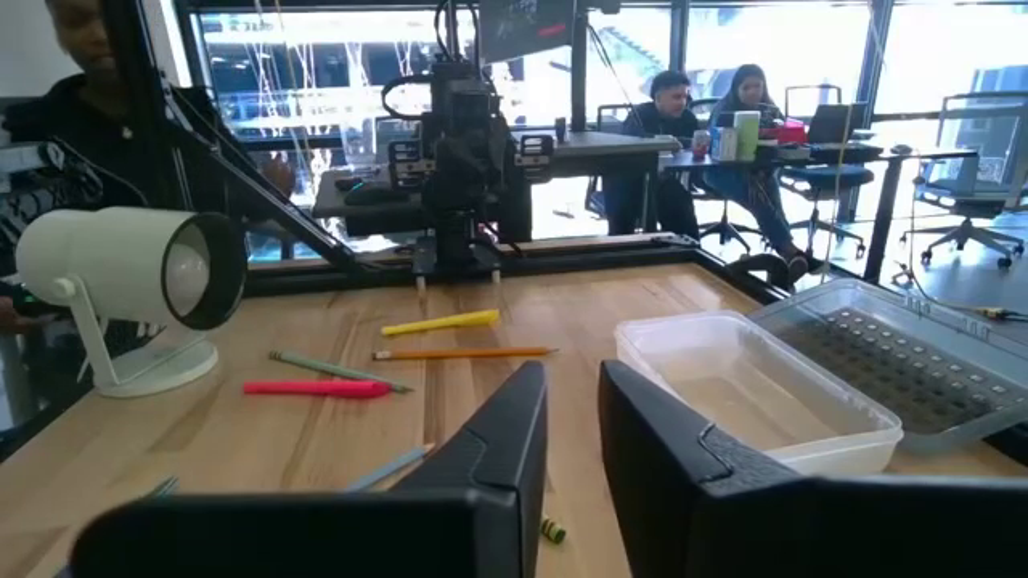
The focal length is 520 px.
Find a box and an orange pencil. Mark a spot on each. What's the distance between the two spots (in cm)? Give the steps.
Box: pixel (709, 355), depth ≈ 50.6 cm
Orange pencil: pixel (505, 352), depth ≈ 52.6 cm
Offset in the image plane ≈ 19.9 cm
Depth offset = 52.6 - 50.6 = 2.0 cm
Distance = sqrt(offset in the image plane^2 + depth offset^2) = sqrt(19.9^2 + 2.0^2) = 20.0 cm
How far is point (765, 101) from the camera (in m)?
2.653
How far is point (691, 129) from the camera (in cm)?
286.7
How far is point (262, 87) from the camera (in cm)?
319.4
